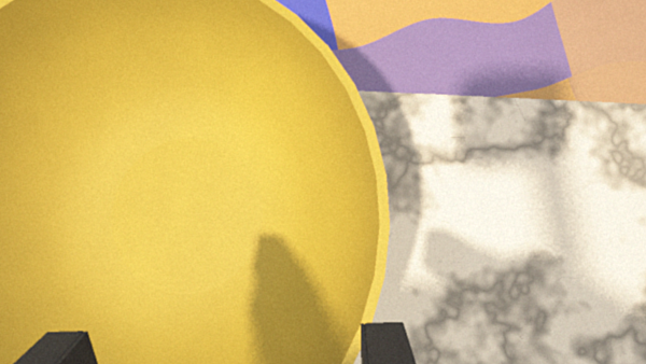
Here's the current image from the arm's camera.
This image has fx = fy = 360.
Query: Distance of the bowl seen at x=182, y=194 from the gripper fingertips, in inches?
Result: 3.8 in
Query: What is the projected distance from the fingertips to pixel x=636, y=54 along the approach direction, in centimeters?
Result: 10.8 cm
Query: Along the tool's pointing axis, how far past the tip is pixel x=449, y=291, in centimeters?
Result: 6.5 cm
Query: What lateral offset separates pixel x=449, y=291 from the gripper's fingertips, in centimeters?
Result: 7.3 cm to the right
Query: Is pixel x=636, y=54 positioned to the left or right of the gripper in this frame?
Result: Right
